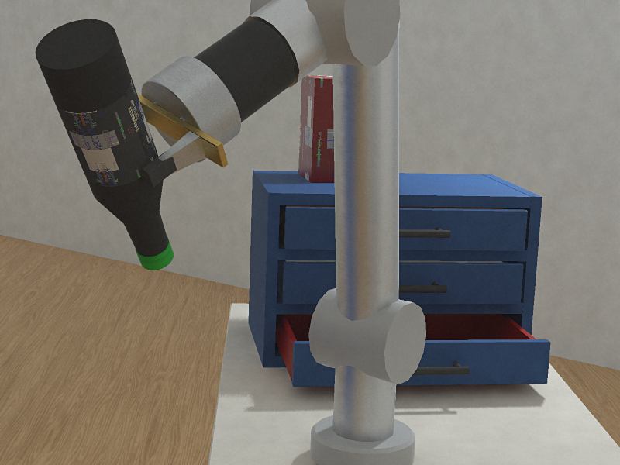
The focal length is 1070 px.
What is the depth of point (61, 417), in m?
3.230
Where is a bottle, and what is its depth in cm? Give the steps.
Position in the image: (107, 129)
Edge pixels: (78, 160), (150, 131)
Span in the image = sqrt((150 - 78)^2 + (160 - 131)^2) = 78 px
Real span: about 5.9 cm
Depth = focal length * real span / span in the image = 1070 * 5.9 / 78 = 80.9 cm
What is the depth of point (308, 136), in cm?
164.0
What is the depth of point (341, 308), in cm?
118.5
